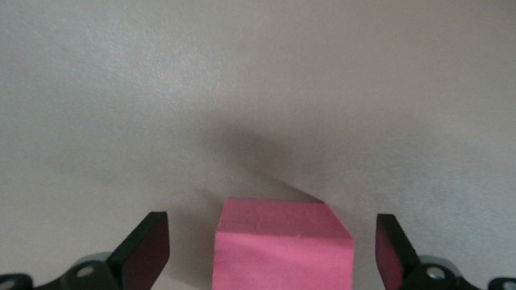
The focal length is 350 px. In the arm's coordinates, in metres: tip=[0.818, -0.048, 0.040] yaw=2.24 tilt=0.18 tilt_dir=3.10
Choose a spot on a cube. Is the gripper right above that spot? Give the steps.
Cube: at (282, 258)
Spot straight below the gripper: (271, 233)
Gap right in the picture: about 0.004 m
Gap up in the picture: about -0.007 m
Picture right, in the arm's axes = (cos(yaw), sin(yaw)) = (cos(2.24), sin(2.24)) = (-0.620, 0.784)
Picture up, in the arm's axes = (-sin(yaw), cos(yaw)) = (-0.784, -0.620)
Move = gap right * picture right + gap up * picture up = 0.004 * (-0.620, 0.784) + (-0.007) * (-0.784, -0.620) = (0.003, 0.007) m
Target = tip + move = (0.818, -0.048) + (0.003, 0.007) = (0.821, -0.041) m
Distance to move = sqrt(0.003^2 + 0.007^2) = 0.008 m
Lined up (within 0.02 m)? 0.008 < 0.02, so yes
